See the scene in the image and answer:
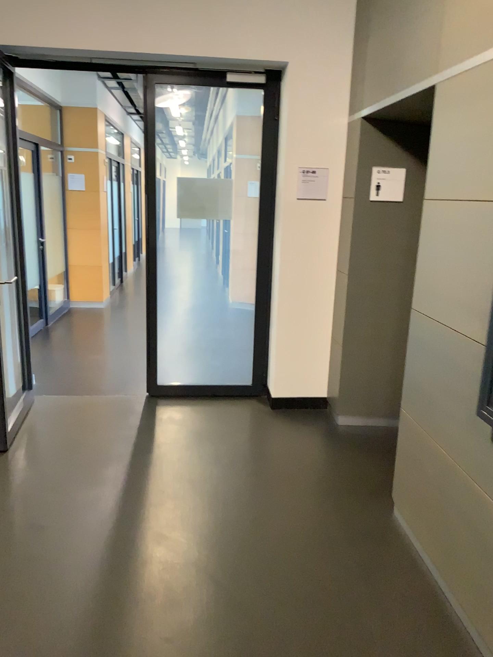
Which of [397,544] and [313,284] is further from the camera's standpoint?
[313,284]

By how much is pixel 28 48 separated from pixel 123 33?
61 cm

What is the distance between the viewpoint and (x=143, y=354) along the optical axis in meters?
4.36

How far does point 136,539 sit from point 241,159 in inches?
106

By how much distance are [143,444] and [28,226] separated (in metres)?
1.76

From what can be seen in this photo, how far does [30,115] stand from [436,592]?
13.0 feet

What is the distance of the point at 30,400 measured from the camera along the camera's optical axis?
3988 millimetres

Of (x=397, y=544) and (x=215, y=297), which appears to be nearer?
(x=397, y=544)

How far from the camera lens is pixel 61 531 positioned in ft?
8.47

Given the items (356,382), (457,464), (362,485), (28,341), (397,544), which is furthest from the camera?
(28,341)

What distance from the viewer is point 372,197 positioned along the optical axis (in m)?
3.54

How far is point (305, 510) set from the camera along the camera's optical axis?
2.82 m

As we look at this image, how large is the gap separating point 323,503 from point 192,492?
0.70 metres

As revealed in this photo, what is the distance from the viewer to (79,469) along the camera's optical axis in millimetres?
3143

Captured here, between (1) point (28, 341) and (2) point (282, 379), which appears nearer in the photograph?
(2) point (282, 379)

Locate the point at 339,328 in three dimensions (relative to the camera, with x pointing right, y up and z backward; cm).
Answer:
(68, -5, -396)

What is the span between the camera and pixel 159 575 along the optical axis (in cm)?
232

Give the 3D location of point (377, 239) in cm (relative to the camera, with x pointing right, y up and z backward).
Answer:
(87, 55, -362)

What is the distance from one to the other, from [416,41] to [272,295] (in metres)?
1.97

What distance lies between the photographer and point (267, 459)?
3373mm

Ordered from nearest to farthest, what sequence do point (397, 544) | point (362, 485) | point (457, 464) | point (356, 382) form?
point (457, 464) < point (397, 544) < point (362, 485) < point (356, 382)

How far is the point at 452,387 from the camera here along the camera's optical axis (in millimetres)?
2199

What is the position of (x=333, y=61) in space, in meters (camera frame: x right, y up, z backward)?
(0.59, 1.75, -3.67)
